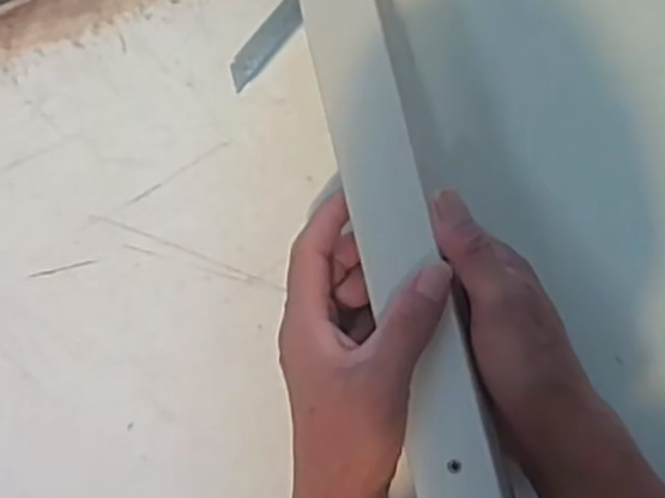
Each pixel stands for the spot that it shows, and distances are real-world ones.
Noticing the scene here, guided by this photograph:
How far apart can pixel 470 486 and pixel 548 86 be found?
256 mm

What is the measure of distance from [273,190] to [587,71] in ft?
0.69

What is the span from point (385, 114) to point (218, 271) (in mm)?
146

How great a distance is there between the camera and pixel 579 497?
0.42m

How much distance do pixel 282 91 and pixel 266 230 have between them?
0.09m

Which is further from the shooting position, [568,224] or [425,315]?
[568,224]

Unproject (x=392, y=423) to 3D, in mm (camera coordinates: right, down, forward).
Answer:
(31, 88, 426)

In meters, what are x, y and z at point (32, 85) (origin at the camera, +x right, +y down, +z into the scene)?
(-0.188, -0.103, 0.560)

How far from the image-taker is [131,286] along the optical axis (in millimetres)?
530

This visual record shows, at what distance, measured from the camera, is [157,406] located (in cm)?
51.8

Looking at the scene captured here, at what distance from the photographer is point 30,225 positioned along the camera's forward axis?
547mm

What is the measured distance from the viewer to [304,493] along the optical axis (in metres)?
0.43

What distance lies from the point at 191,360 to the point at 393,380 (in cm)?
14.9

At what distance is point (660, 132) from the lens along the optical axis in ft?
1.67

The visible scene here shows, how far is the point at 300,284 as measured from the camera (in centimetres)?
44.4

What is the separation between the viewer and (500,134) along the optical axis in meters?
0.53

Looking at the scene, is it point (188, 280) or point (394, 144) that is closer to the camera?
point (394, 144)

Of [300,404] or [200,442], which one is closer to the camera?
[300,404]

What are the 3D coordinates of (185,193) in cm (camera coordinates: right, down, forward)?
(-8.8, -3.4, 52.9)

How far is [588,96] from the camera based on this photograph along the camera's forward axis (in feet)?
1.71

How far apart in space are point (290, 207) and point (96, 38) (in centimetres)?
16.6
